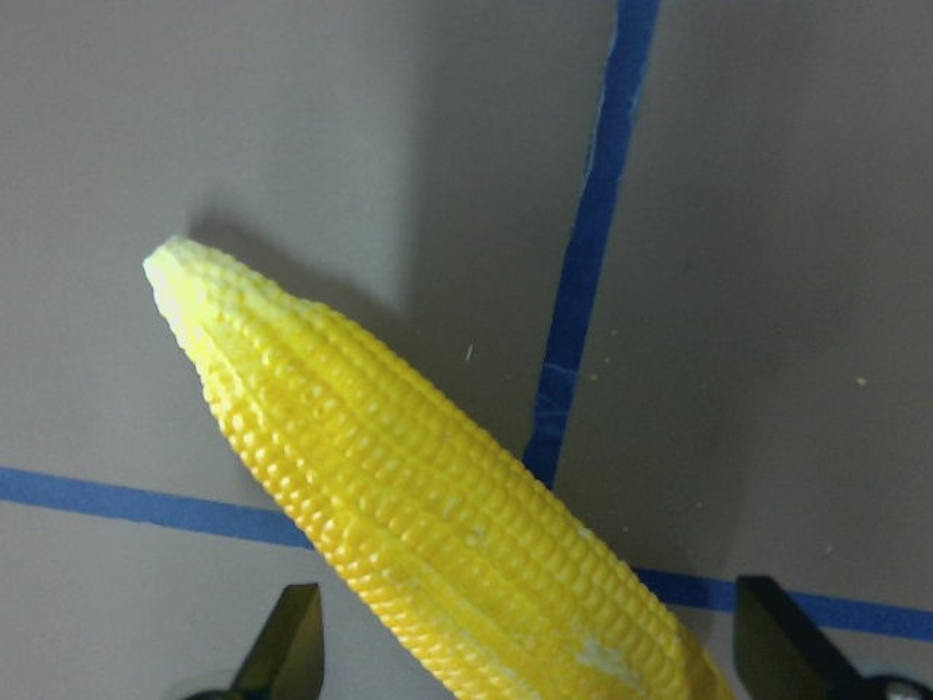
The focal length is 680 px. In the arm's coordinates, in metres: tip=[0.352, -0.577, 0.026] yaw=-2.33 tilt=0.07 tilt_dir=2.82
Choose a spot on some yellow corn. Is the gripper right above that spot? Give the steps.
Yellow corn: pixel (487, 579)
Spot straight below the gripper: (522, 595)
Gap right in the picture ≈ -0.009 m
Gap up in the picture ≈ 0.007 m
Picture right, in the arm's axes = (cos(yaw), sin(yaw)) = (cos(-2.33), sin(-2.33)) = (-0.688, -0.725)
Picture up, in the arm's axes = (-sin(yaw), cos(yaw)) = (0.725, -0.688)
Move = gap right × picture right + gap up × picture up = -0.009 × (-0.688, -0.725) + 0.007 × (0.725, -0.688) = (0.011, 0.002) m
Target = tip + move = (0.352, -0.577) + (0.011, 0.002) = (0.363, -0.575) m
Distance to move = √(0.011² + 0.002²) = 0.011 m
Lined up (within 0.02 m)? 0.011 < 0.02, so yes
